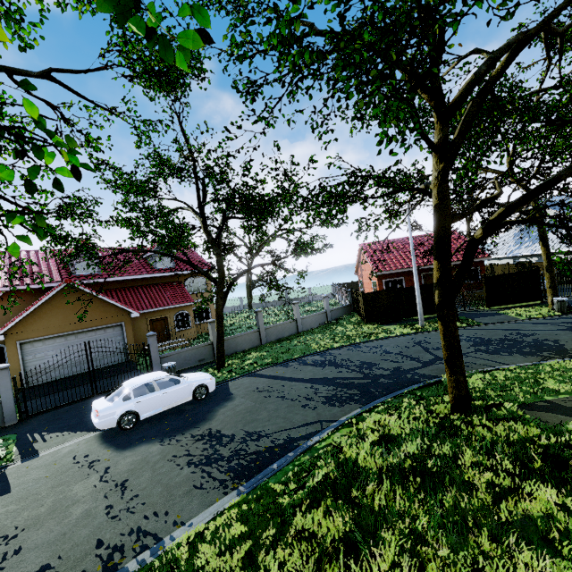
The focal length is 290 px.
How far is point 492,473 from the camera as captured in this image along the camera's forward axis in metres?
5.41

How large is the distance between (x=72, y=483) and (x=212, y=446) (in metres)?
3.57

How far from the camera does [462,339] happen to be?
1537 centimetres

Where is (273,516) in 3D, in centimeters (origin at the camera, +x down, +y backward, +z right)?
(452, -562, -25)

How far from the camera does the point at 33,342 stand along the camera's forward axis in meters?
15.9

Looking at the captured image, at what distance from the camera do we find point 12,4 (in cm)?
635

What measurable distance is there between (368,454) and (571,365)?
8953 millimetres

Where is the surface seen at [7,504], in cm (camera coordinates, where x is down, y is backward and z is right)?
(538, -704, -685)

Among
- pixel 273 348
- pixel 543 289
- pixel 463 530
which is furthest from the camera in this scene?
pixel 543 289

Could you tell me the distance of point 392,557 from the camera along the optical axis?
14.0 ft

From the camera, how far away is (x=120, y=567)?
4977mm

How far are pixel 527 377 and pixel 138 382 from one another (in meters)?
13.8

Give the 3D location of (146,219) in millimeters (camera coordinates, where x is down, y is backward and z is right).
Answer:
(-4594, -19734, -9651)

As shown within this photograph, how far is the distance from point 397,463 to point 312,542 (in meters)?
2.46

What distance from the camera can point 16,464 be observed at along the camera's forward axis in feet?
29.3

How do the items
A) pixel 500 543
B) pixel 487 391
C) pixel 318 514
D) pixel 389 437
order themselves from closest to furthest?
pixel 500 543 → pixel 318 514 → pixel 389 437 → pixel 487 391

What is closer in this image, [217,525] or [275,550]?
[275,550]

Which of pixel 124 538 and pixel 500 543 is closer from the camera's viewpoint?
pixel 500 543

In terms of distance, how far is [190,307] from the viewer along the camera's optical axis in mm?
25719

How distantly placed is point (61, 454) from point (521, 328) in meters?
21.5

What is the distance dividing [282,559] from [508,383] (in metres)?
9.08

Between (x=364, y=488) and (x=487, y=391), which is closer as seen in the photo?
(x=364, y=488)

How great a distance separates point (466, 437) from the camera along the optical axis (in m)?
6.60
